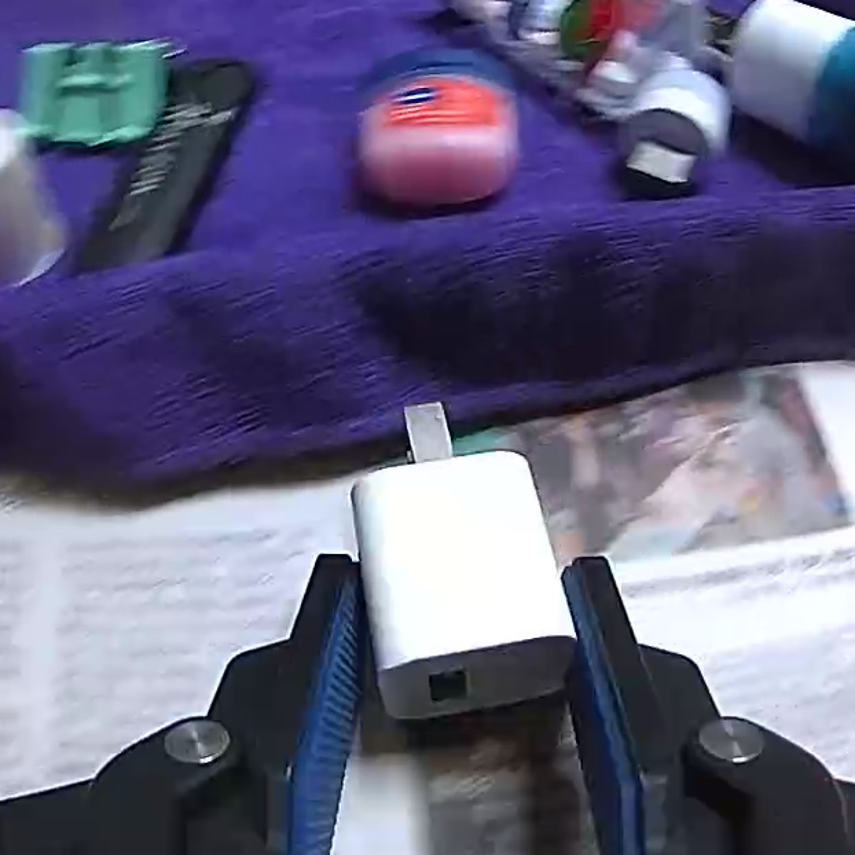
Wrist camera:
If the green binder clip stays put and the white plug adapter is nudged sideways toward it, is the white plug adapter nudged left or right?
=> Left
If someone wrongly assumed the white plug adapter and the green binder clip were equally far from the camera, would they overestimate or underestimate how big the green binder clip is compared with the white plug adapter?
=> Underestimate
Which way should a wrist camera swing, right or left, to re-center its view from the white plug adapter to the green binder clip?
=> Left
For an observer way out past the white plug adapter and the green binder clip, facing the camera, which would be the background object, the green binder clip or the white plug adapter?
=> The white plug adapter
